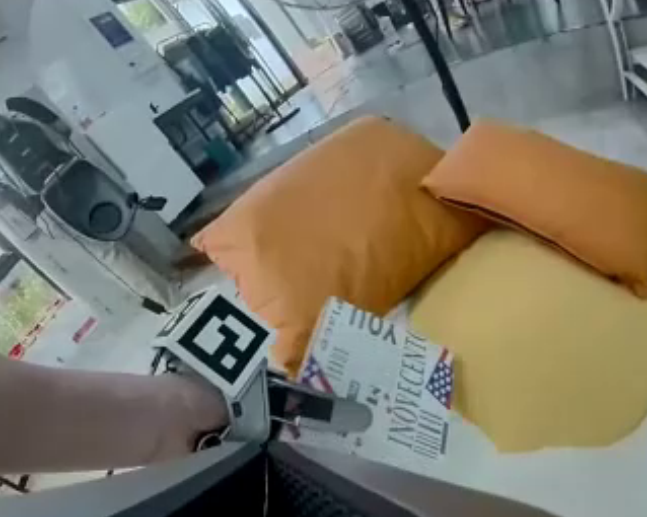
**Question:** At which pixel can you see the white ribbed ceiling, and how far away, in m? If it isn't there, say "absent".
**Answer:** absent

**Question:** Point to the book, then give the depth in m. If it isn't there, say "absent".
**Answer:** (400, 388), 0.31 meters

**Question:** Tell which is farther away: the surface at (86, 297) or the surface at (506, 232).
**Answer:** the surface at (86, 297)

